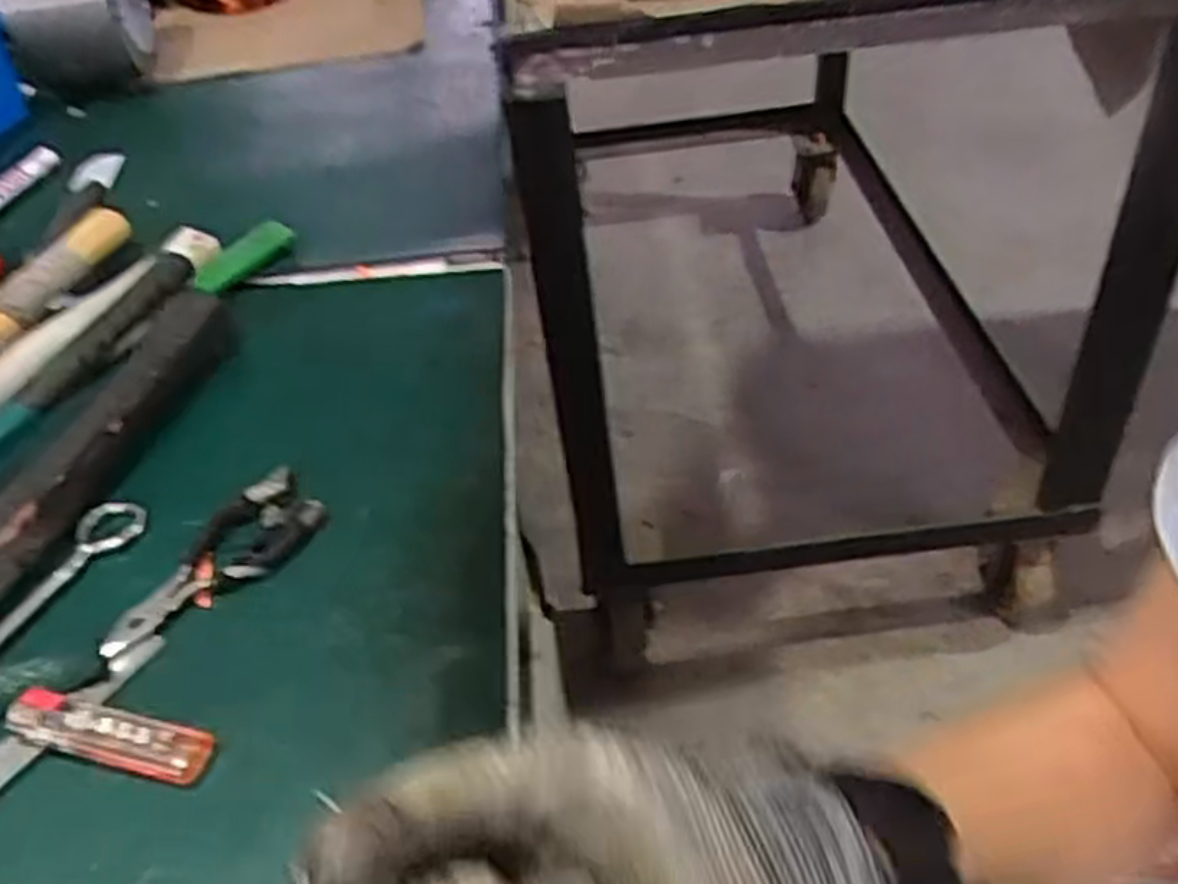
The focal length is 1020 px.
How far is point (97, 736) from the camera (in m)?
0.43
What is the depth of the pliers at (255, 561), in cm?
50.1
